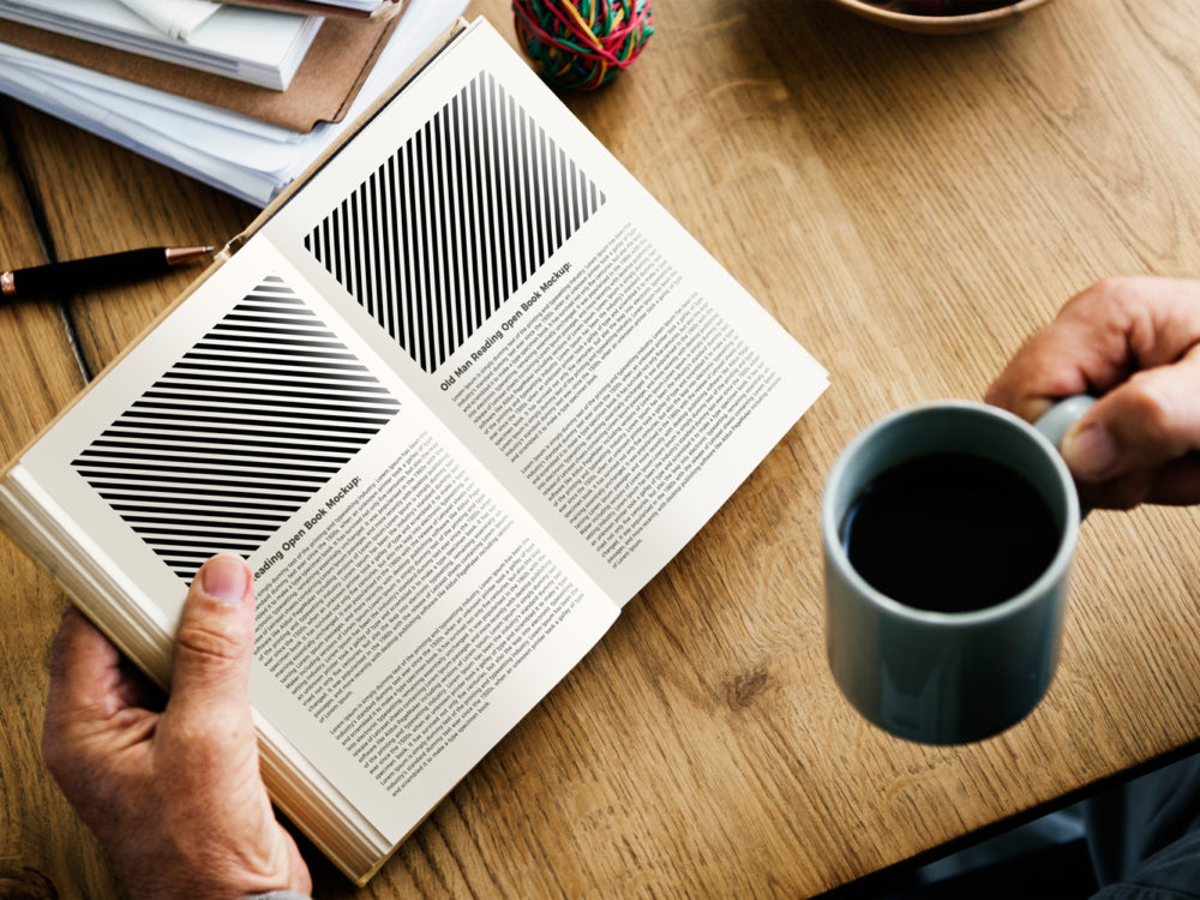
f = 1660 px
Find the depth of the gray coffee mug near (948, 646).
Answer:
It's roughly 489 mm from the lens.
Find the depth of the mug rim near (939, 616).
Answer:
It's roughly 481 mm from the lens.
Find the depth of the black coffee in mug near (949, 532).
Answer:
It's roughly 538 mm from the lens.
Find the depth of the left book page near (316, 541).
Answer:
It's roughly 653 mm from the lens.
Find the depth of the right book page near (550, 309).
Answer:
It's roughly 684 mm from the lens.
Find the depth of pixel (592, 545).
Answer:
It's roughly 669 mm from the lens.
